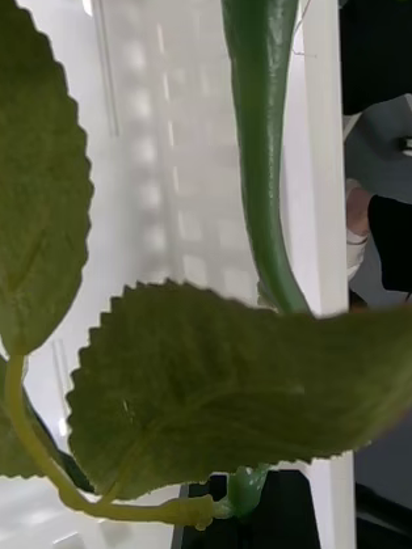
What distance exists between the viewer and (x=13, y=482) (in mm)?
286

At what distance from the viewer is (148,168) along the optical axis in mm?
283

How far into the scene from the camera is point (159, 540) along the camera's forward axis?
0.29 m

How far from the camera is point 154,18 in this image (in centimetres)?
25.7

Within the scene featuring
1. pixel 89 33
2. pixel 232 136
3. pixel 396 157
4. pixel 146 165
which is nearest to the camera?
pixel 232 136

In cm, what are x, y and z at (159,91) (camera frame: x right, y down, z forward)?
(-2.5, -9.7, 26.7)

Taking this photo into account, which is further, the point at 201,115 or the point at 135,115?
the point at 135,115

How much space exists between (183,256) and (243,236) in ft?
0.20

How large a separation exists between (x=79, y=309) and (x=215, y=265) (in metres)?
0.08

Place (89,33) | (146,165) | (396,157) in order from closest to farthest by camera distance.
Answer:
(89,33) < (146,165) < (396,157)

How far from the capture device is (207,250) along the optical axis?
271mm

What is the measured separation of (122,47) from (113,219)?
0.09 metres

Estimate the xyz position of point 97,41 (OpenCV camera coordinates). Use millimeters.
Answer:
(-56, -120, 257)

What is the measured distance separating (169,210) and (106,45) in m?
0.09

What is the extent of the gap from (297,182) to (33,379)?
17.1 cm

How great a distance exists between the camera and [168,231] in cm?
29.4

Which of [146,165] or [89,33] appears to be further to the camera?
[146,165]

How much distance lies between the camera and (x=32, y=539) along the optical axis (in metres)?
0.29

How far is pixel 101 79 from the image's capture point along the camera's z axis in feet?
0.86

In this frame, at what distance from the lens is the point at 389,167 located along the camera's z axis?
123.5 centimetres

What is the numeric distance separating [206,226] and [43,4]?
134 millimetres

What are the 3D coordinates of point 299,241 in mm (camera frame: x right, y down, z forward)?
(40, -14, 220)

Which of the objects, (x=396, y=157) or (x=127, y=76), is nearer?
(x=127, y=76)
